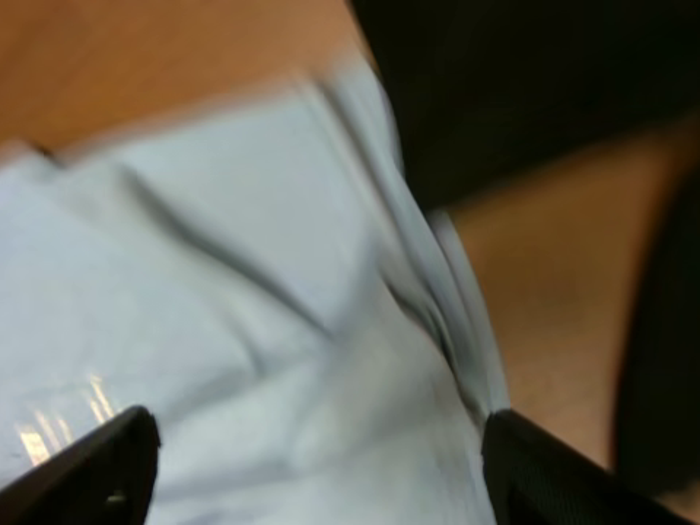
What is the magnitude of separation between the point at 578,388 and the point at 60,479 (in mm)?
210

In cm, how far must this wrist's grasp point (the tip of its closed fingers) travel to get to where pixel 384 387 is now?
14.1

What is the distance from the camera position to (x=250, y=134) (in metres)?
0.219

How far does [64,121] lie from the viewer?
0.768ft

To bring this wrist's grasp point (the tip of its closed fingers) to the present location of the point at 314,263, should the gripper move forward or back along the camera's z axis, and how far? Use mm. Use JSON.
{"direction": "forward", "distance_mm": 131}

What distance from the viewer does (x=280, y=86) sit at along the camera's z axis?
212 mm

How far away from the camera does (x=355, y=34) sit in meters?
0.202

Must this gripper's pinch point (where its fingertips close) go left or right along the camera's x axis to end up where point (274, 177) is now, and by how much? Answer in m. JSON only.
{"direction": "left", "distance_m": 0.029}

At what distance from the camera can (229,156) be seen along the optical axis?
222mm

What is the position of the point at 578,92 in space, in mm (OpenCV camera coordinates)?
(90, -67, 192)

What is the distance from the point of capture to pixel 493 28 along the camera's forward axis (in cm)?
19.1

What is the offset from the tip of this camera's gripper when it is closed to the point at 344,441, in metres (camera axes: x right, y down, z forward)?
(0.003, 0.056, 0.146)

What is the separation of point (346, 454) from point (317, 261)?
10.1cm

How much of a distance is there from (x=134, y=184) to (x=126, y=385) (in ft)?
0.372

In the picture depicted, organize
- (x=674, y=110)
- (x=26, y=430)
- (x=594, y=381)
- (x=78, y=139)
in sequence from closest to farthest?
(x=674, y=110) → (x=594, y=381) → (x=78, y=139) → (x=26, y=430)

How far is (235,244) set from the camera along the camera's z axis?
9.07 inches

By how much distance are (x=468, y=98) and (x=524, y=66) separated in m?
0.024

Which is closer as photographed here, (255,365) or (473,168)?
(473,168)

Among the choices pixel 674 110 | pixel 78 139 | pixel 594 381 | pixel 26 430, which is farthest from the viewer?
pixel 26 430

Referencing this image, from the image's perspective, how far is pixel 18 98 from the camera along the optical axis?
236 millimetres

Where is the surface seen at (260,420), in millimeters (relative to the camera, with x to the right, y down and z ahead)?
(-48, 84, 247)

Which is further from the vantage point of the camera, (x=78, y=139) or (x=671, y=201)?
(x=78, y=139)

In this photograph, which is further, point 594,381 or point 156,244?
point 156,244

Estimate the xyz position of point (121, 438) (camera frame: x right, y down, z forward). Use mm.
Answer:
(-38, 29, 76)

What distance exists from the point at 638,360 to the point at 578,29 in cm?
13.7

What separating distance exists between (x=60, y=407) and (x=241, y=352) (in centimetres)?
12.7

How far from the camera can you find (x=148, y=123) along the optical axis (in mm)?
226
